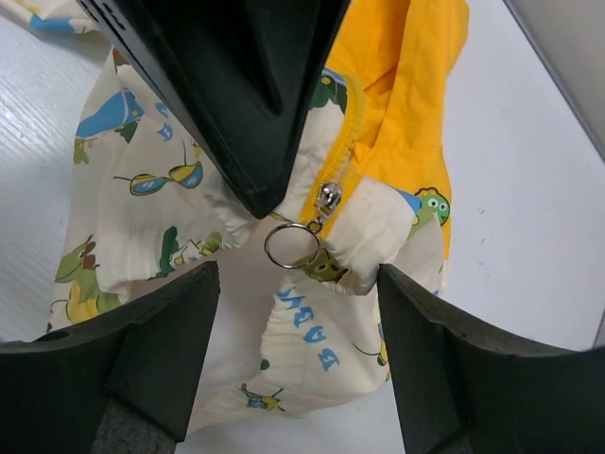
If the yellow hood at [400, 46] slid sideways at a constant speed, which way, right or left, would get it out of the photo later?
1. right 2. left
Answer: 2
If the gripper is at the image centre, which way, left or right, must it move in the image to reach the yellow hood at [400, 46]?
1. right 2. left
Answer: 1
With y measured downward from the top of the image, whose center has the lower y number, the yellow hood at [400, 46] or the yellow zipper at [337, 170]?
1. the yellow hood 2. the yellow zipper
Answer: 1
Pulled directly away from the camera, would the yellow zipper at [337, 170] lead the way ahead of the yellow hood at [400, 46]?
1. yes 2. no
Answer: 2
